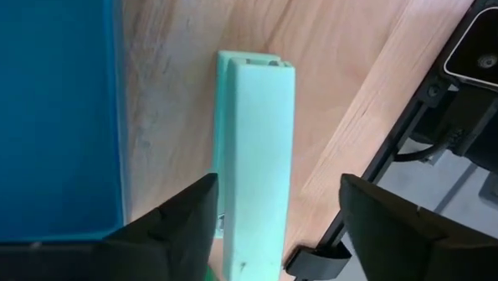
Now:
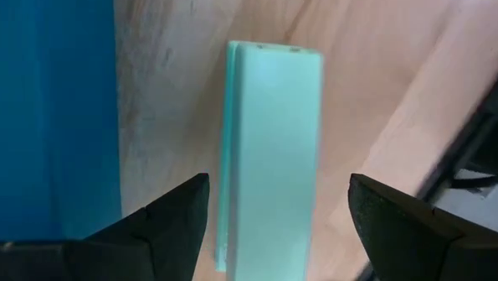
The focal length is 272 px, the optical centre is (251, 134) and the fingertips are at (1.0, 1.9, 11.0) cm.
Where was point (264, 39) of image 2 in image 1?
[247, 48]
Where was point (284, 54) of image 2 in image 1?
[267, 68]
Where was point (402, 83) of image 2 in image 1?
[356, 81]
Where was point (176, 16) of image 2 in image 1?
[174, 32]
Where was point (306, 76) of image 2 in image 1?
[284, 87]
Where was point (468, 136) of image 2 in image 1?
[404, 121]
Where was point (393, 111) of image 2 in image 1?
[350, 104]
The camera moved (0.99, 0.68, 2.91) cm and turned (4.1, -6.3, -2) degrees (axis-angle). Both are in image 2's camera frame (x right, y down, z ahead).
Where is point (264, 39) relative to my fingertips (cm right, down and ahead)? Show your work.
Same point in image 1: (247, 48)
Lens distortion: small
Corrected for the turn = (247, 48) rotated by (-4.1, 6.3, 2) degrees = (279, 69)
Shift in y = 69 − 39 = 30 px
Pixels from centre = 69 − 134 = -65 px
Depth = (focal length × move down − pixels from centre × move ahead) ÷ shift = (272 × 0.68 − (-65) × 2.91) ÷ 30 = (184.96 − (-189.15)) ÷ 30 = 374.11 ÷ 30 = 12.5 cm
Right of the camera = (x − centre x) × depth ÷ focal length = (264 − 251) × 12.5 ÷ 272 = 0.6 cm
Down from the camera = (y − centre y) × depth ÷ focal length = (39 − 134) × 12.5 ÷ 272 = -4.4 cm
Offset = (right, down, depth) − fingertips = (0.6, -4.4, 12.5) − (1.0, 1.9, 11.0) = (-0.4, -6.3, 1.5) cm
Between the fingers? no
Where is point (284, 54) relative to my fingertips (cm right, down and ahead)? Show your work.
Same point in image 1: (267, 68)
Lens distortion: small
Corrected for the turn = (267, 68) rotated by (-4.1, 6.3, 2) degrees = (299, 89)
Shift in y = 89 − 54 = 35 px
Pixels from centre = 89 − 134 = -45 px
Depth = (focal length × move down − pixels from centre × move ahead) ÷ shift = (272 × 0.68 − (-45) × 2.91) ÷ 35 = (184.96 − (-130.95)) ÷ 35 = 315.91 ÷ 35 = 9.0 cm
Right of the camera = (x − centre x) × depth ÷ focal length = (284 − 251) × 9.0 ÷ 272 = 1.1 cm
Down from the camera = (y − centre y) × depth ÷ focal length = (54 − 134) × 9.0 ÷ 272 = -2.6 cm
Offset = (right, down, depth) − fingertips = (1.1, -2.6, 9.0) − (1.0, 1.9, 11.0) = (0.1, -4.5, -2.0) cm
Between the fingers? no
